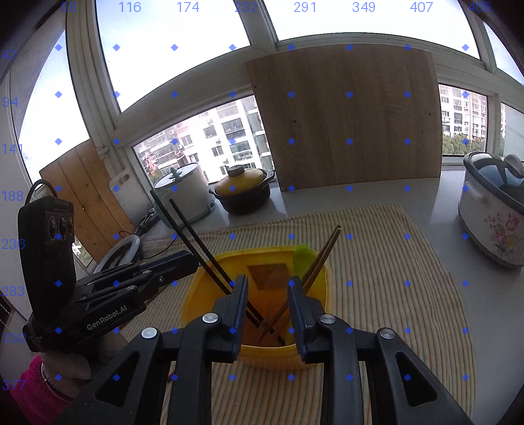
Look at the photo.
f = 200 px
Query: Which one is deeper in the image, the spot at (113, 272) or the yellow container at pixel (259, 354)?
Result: The spot at (113, 272)
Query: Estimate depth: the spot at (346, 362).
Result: 53 mm
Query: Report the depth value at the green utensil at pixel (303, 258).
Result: 204 mm
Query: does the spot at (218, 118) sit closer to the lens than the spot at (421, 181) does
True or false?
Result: False
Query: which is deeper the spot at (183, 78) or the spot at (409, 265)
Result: The spot at (183, 78)
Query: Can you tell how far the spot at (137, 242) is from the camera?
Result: 526 mm
